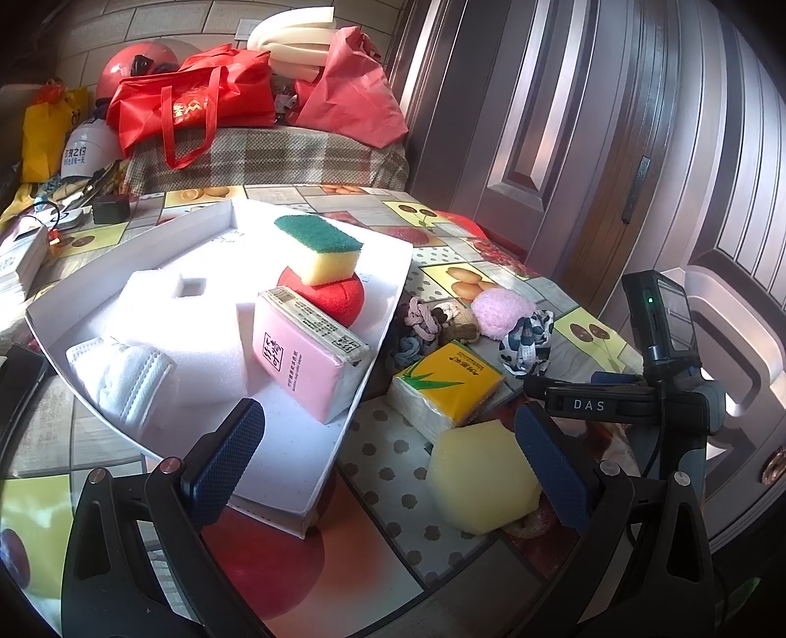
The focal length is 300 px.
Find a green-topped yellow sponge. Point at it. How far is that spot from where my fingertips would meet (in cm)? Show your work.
Where the fingertips would meet: pixel (387, 401), depth ≈ 13.1 cm
Green-topped yellow sponge: pixel (323, 255), depth ≈ 18.0 cm
Forward = object depth − fingertip depth = 18.0 − 13.1 = 4.9 cm
Right of the fingertips ≈ -3.9 cm
Down from the fingertips ≈ -7.5 cm
Straight-line distance = √(forward² + right² + down²) = √(4.9² + (-3.9)² + (-7.5)²) = 9.8 cm
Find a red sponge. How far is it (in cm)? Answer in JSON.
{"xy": [339, 300], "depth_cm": 20.1}
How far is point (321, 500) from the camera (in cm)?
13.1
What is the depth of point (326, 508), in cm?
12.8
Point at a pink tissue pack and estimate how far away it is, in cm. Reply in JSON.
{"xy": [307, 351], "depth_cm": 15.1}
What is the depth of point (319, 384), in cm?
15.3
